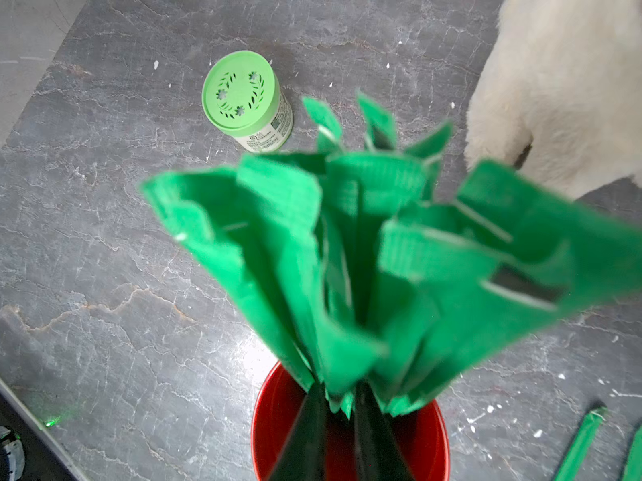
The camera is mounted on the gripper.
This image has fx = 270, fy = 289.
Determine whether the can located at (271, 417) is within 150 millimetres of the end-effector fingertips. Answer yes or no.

yes

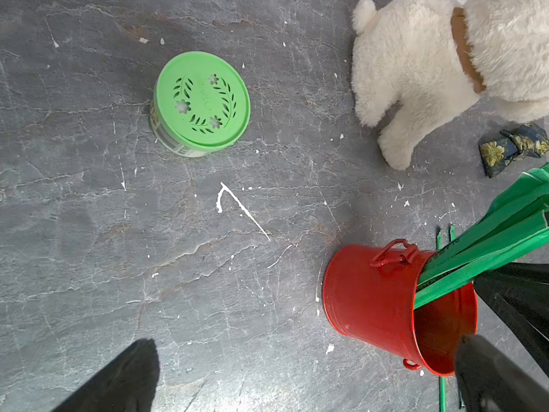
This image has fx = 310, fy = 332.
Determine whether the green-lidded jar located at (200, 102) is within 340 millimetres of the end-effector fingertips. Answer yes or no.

yes

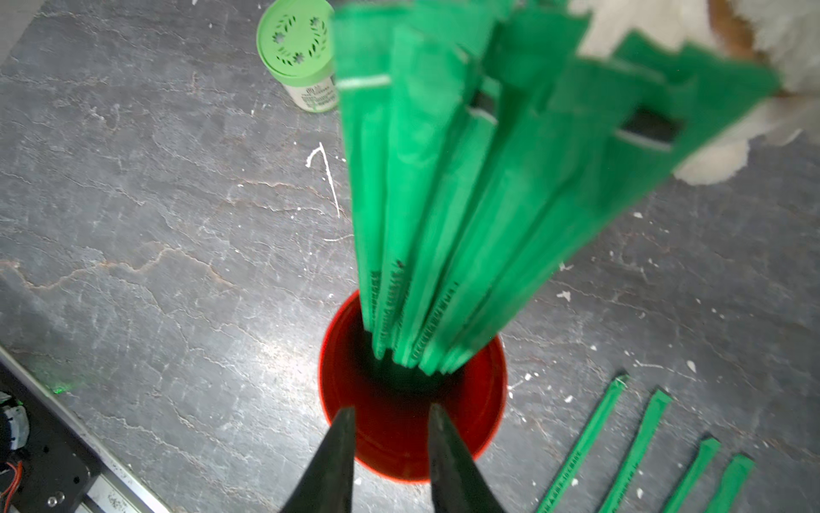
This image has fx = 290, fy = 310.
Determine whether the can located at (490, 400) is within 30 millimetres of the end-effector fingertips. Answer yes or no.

no

